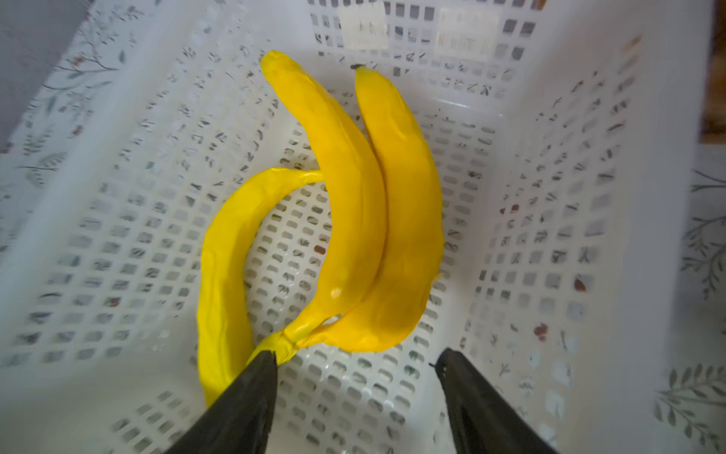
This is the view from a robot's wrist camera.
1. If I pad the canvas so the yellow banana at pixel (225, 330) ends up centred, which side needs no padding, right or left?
right
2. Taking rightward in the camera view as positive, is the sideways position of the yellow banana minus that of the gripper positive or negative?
negative
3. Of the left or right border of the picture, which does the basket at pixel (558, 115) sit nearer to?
right
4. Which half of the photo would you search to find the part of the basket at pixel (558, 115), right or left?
right
